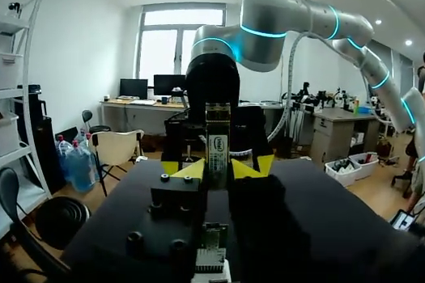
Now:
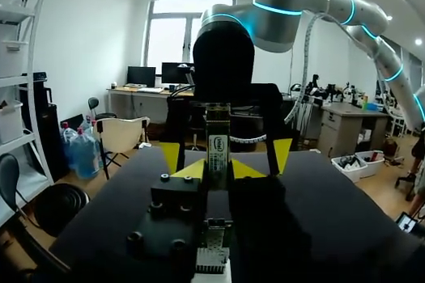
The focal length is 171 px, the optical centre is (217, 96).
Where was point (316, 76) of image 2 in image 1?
[306, 84]
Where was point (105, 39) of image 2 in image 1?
[98, 51]
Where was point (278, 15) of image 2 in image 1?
[264, 38]
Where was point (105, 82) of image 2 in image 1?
[98, 94]
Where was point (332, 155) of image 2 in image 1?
[325, 160]
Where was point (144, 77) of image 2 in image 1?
[136, 89]
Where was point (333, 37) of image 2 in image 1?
[321, 46]
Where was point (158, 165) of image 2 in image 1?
[156, 177]
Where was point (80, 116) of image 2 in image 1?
[74, 128]
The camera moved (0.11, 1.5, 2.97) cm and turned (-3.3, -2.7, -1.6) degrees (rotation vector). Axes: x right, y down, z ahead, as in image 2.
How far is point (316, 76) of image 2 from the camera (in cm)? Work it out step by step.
Match in image 1: (306, 84)
Lens distortion: too large to triangulate
Estimated depth ≈ 195.7 cm
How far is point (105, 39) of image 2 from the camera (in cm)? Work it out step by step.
Match in image 1: (98, 51)
Lens distortion: too large to triangulate
Estimated depth ≈ 215.9 cm
